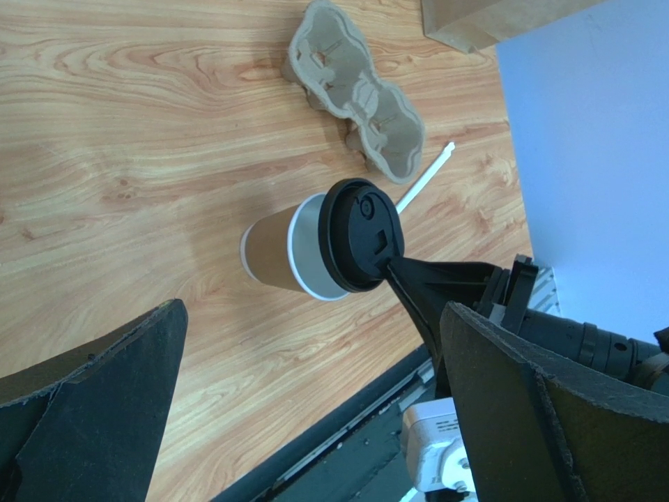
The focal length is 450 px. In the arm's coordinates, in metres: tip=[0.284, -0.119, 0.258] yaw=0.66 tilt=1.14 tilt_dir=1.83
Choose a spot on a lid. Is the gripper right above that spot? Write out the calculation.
Lid: pixel (360, 231)
Going straight down, the gripper lands at: (100, 307)
Gap right in the image ≈ 0.142 m
Gap up in the image ≈ 0.058 m
Image right, in the arm's axes = (cos(yaw), sin(yaw)) = (cos(0.66), sin(0.66)) = (0.790, 0.613)
Image up, in the arm's axes = (-sin(yaw), cos(yaw)) = (-0.613, 0.790)
Move = gap right × image right + gap up × image up = 0.142 × (0.790, 0.613) + 0.058 × (-0.613, 0.790) = (0.077, 0.133) m
Target = tip + move = (0.284, -0.119) + (0.077, 0.133) = (0.361, 0.014) m
Length of the move = √(0.077² + 0.133²) = 0.154 m
Lined up (within 0.02 m)? 0.154 ≥ 0.02, so no
